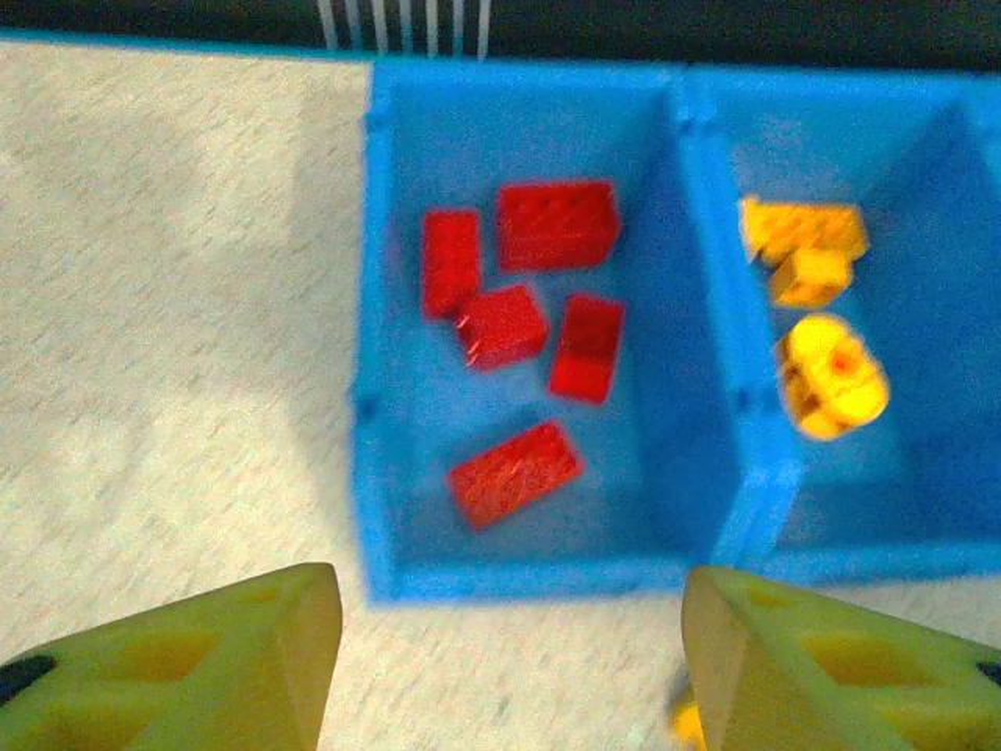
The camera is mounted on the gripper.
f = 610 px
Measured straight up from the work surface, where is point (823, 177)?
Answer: ~48 mm
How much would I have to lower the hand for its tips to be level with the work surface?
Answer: ~224 mm
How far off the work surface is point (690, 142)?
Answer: ~111 mm
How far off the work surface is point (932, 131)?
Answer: ~91 mm
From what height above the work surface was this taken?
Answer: ~323 mm
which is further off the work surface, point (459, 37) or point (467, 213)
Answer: point (467, 213)
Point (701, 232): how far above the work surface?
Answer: ~111 mm
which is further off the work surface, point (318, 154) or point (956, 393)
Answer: point (956, 393)
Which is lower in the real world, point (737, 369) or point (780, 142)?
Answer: point (780, 142)
